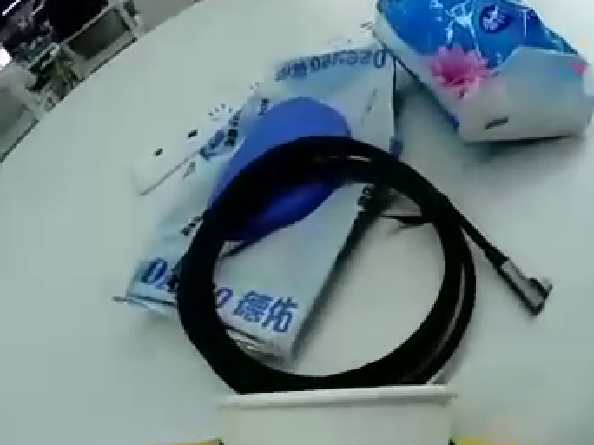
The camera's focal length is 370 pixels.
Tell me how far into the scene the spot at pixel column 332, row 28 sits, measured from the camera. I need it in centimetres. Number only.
35.3
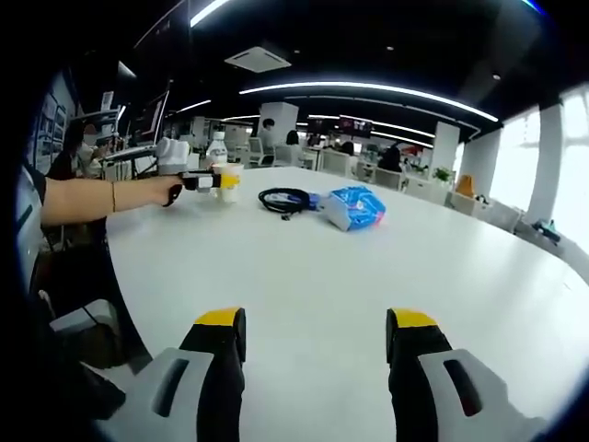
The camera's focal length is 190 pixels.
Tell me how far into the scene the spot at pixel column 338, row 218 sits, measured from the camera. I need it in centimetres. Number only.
40.5
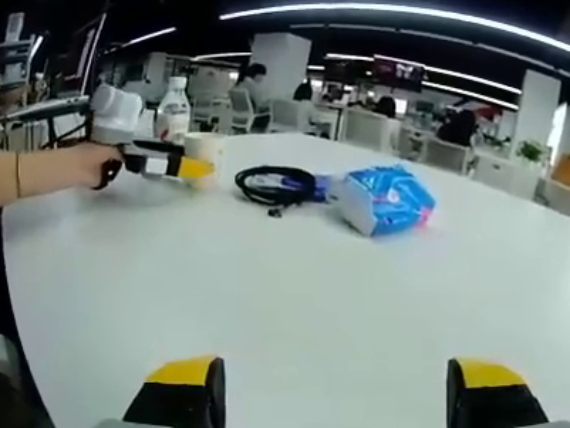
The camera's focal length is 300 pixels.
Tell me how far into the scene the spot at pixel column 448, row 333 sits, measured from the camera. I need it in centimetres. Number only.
21.6
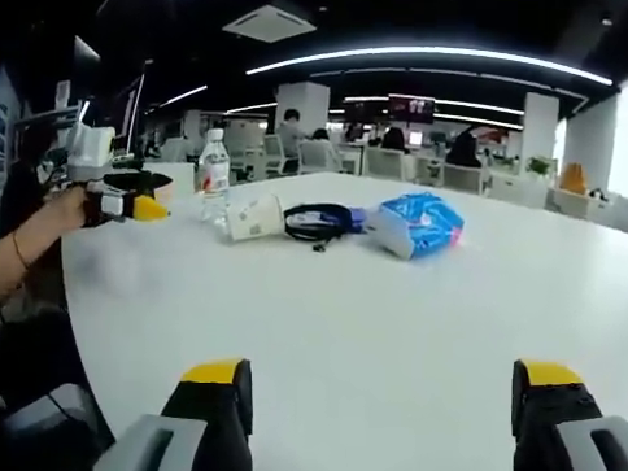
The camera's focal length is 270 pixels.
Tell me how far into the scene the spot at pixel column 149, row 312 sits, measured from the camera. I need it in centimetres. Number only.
25.1
